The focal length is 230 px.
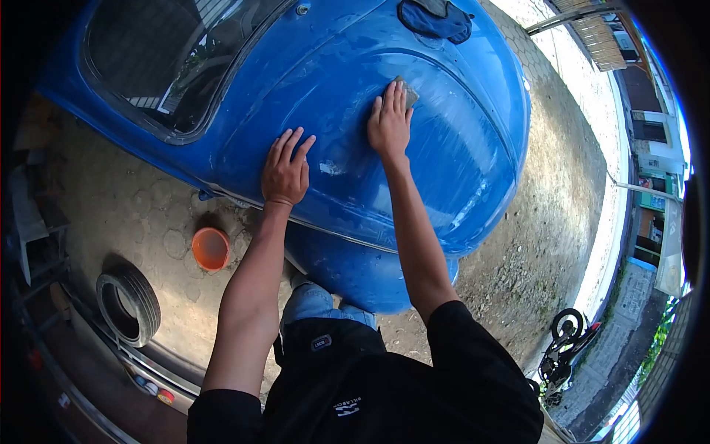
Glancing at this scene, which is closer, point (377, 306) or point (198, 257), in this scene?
point (377, 306)

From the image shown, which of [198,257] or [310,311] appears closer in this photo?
[310,311]

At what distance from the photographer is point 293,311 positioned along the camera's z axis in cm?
56.0

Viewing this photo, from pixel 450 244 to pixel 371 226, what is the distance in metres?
0.370

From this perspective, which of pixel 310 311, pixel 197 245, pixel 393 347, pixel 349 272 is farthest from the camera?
pixel 393 347

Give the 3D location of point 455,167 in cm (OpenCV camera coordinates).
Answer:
(26.1, -16.2, 52.1)

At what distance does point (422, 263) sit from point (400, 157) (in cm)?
18.6

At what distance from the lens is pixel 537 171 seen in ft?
5.351

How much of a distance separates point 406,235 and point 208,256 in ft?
3.729

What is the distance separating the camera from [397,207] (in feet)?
1.260

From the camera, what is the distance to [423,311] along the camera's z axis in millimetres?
334

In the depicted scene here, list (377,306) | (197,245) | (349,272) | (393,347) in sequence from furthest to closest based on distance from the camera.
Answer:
(393,347) → (197,245) → (377,306) → (349,272)

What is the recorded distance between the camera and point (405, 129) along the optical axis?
413mm

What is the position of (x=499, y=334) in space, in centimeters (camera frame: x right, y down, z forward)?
(158.3, 111.4, 189.5)

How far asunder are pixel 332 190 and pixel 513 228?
1.943 meters

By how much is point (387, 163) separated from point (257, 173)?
0.252m

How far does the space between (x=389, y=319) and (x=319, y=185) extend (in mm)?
1388

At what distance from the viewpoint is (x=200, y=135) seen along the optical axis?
12.70 inches

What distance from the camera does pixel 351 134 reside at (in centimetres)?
42.4

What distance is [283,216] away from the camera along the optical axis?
0.398 meters

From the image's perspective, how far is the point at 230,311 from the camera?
22.0 centimetres

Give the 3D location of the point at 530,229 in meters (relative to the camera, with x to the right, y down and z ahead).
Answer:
(1.773, -0.015, 1.754)
